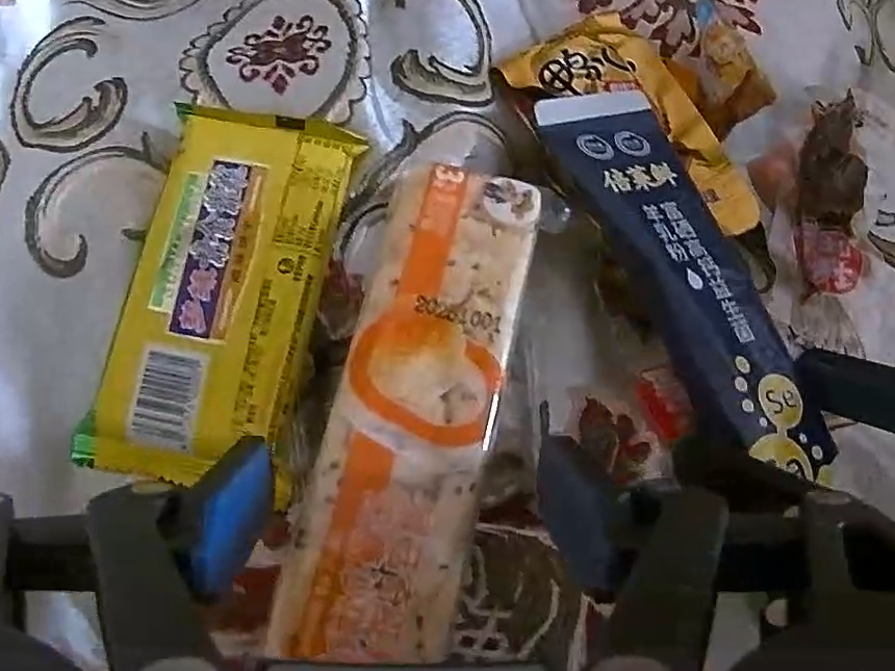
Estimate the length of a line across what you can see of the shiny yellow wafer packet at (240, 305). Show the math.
True size ≈ 5.0 cm
Edges: (135, 271), (309, 328)
Size in the image = √((309 − 135)² + (328 − 271)²) = 183 px
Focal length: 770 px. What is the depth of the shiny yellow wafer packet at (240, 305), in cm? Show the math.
Distance = focal length × true size ÷ size in the image = 770 × 5.0 ÷ 183 = 21.0 cm
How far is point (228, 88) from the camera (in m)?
0.234
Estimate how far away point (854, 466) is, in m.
0.198
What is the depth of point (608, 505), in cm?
10.2
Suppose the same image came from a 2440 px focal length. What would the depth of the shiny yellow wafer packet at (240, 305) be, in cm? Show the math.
Distance = focal length × true size ÷ size in the image = 2440 × 5.0 ÷ 183 = 66.7 cm
